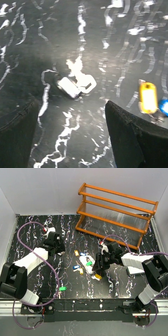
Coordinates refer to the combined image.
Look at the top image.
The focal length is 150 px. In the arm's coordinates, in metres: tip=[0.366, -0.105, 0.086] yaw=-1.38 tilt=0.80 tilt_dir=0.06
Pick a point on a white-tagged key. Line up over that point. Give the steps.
White-tagged key: at (75, 85)
Going straight down, the gripper lands at: (65, 93)
Gap right in the image ≈ 0.012 m
Gap up in the image ≈ 0.012 m
Image right, in the arm's axes = (cos(yaw), sin(yaw)) = (cos(-1.38), sin(-1.38)) = (0.190, -0.982)
Image up, in the arm's axes = (-sin(yaw), cos(yaw)) = (0.982, 0.190)
Move = gap right × image right + gap up × image up = 0.012 × (0.190, -0.982) + 0.012 × (0.982, 0.190) = (0.014, -0.010) m
Goal = tip + move = (0.366, -0.105) + (0.014, -0.010) = (0.380, -0.115) m
Length of the move = √(0.014² + (-0.010)²) = 0.017 m
Lined up before the move (within 0.02 m)? 0.017 < 0.02, so yes
